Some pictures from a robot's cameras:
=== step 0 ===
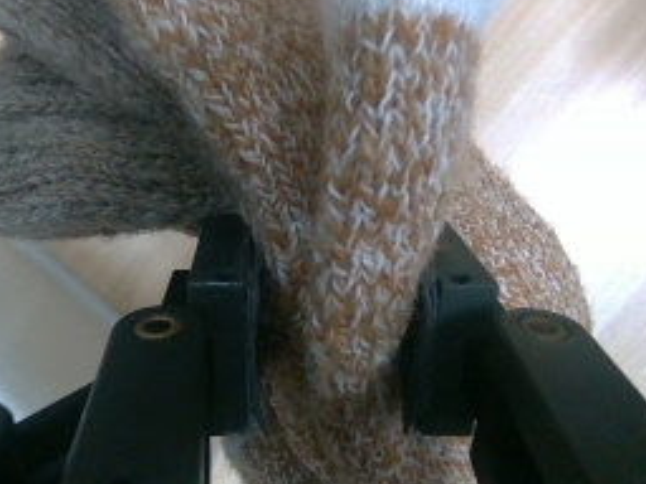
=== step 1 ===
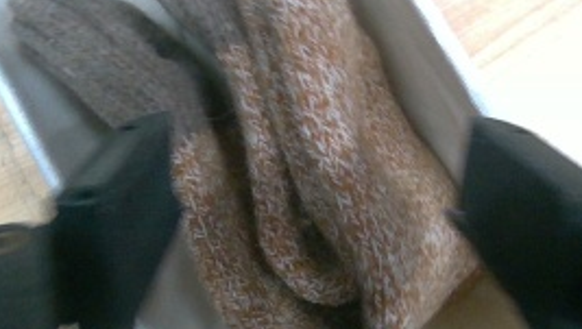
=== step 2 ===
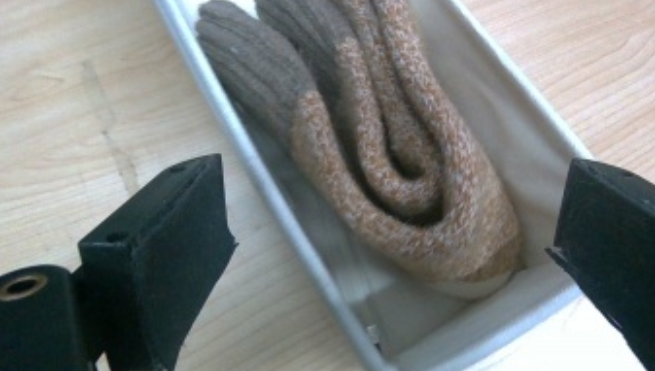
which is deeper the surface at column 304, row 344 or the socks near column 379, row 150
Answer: The surface at column 304, row 344
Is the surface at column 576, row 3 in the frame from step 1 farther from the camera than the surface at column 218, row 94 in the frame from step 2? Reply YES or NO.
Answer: YES
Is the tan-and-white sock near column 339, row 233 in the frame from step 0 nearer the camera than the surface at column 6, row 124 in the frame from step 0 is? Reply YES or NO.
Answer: YES
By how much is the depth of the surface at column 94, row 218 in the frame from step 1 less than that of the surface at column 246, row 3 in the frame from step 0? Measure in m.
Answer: 0.021 m
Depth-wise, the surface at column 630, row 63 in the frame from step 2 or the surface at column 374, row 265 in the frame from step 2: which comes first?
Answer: The surface at column 374, row 265 in the frame from step 2
